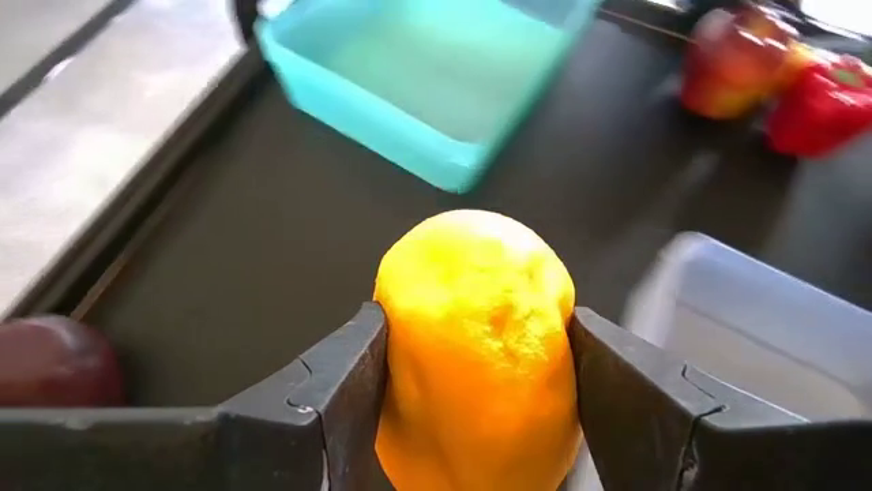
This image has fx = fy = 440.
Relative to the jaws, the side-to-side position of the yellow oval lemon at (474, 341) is 0.3 cm left.
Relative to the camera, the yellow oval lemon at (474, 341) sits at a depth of 8.7 cm.
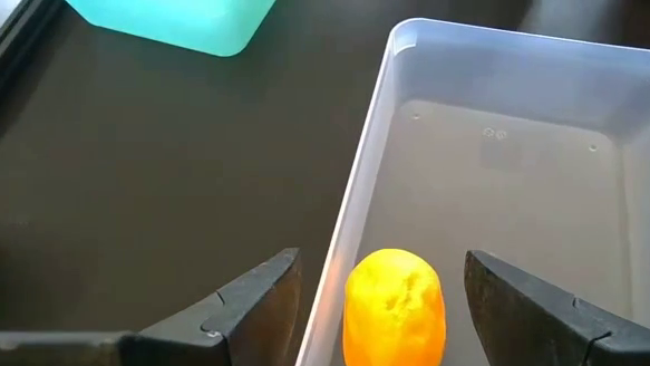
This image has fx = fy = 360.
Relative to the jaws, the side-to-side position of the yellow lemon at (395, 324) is 1.0 cm right.
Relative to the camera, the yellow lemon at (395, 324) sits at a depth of 16.9 cm.
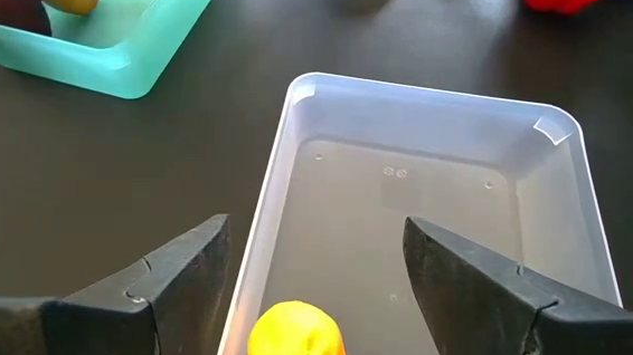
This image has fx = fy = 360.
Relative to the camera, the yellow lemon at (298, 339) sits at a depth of 18.2 cm.
